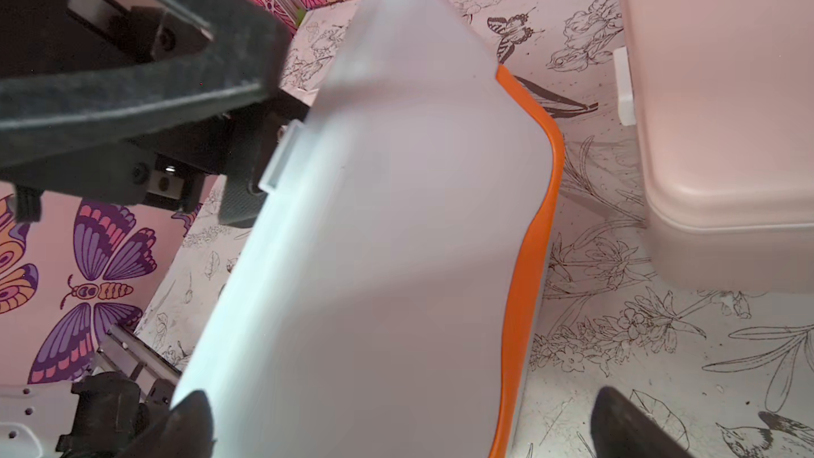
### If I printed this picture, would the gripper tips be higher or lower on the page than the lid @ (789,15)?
lower

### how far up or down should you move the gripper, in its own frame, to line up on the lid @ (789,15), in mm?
up: 76mm

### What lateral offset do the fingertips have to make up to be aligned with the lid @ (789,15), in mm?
right: 212mm

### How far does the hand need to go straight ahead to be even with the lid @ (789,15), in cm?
about 16.7cm

